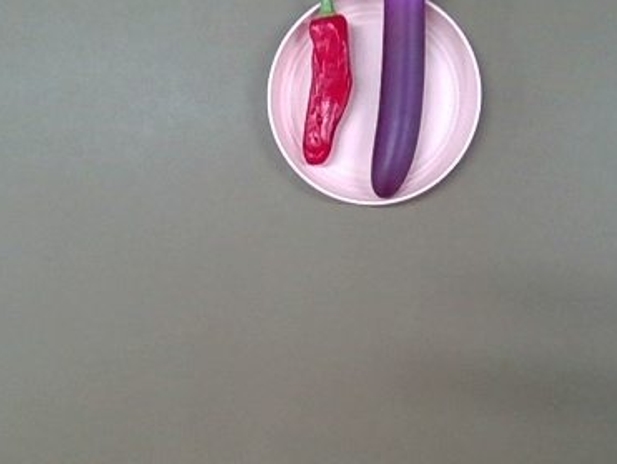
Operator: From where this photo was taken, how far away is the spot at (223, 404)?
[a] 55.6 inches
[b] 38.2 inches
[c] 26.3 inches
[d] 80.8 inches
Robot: [c]
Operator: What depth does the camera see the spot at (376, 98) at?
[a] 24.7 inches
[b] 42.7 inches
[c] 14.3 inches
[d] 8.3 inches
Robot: [a]
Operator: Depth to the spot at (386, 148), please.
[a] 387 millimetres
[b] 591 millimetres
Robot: [b]
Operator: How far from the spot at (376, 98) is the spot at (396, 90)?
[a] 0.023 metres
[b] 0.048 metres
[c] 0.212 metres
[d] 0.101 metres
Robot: [b]
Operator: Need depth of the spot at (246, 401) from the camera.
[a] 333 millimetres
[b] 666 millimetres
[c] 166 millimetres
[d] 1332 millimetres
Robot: [b]
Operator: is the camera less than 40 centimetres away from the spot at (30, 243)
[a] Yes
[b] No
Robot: [b]
